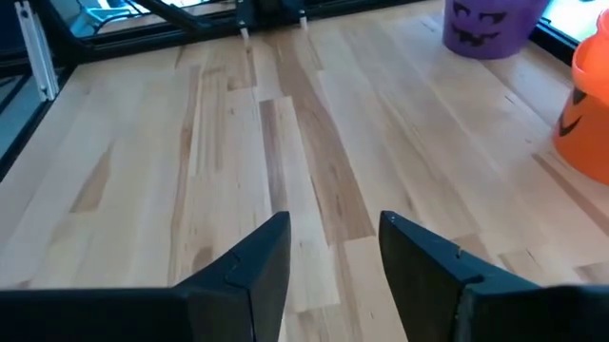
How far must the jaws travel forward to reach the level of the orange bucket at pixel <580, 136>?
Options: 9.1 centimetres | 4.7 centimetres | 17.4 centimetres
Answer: 17.4 centimetres
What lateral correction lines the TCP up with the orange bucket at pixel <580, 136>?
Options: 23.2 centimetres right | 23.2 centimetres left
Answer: 23.2 centimetres right
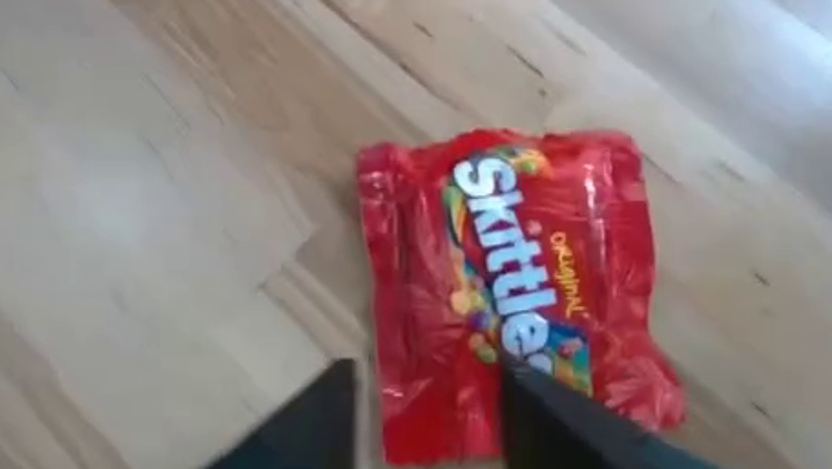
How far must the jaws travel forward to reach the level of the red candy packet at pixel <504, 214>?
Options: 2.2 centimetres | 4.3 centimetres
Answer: 4.3 centimetres
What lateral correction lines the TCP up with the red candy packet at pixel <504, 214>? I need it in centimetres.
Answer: 1.9 centimetres right
